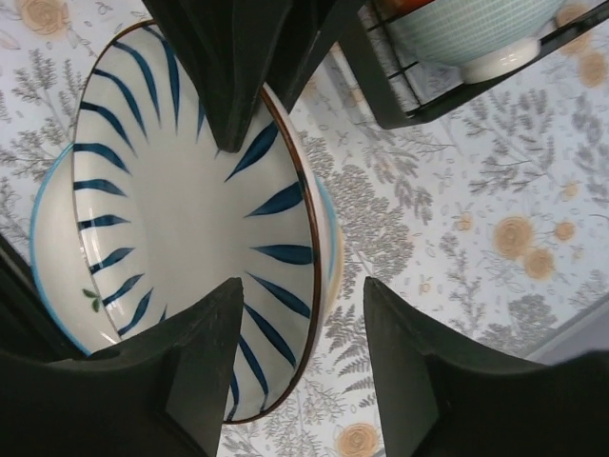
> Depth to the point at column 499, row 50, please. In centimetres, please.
Roughly 20.9 centimetres.
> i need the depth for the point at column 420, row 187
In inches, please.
I'd estimate 12.4 inches.
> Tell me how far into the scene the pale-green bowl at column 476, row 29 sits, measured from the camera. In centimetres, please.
It's 20.0 centimetres away.
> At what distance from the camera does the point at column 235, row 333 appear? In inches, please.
The depth is 4.8 inches.
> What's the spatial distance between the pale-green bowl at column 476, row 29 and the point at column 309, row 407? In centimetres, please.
31.2 centimetres or so.
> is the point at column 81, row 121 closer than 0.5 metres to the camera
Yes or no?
yes
